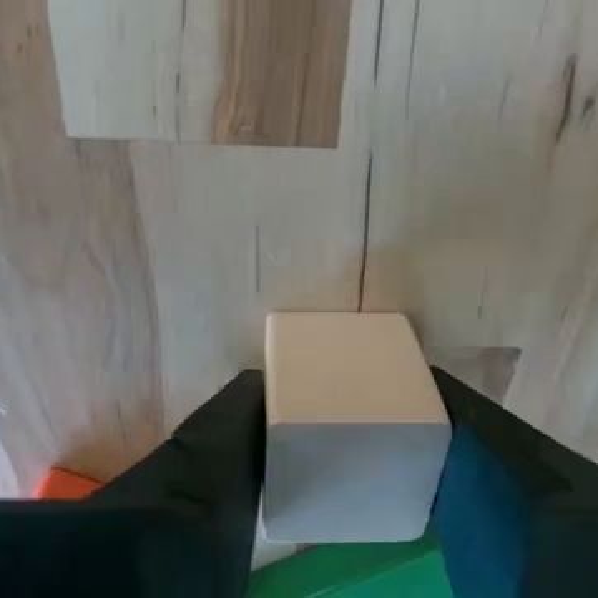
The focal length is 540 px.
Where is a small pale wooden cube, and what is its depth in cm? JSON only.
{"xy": [356, 422], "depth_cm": 8.2}
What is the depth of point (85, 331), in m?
0.105
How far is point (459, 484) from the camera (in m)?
0.082
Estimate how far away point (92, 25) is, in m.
0.078
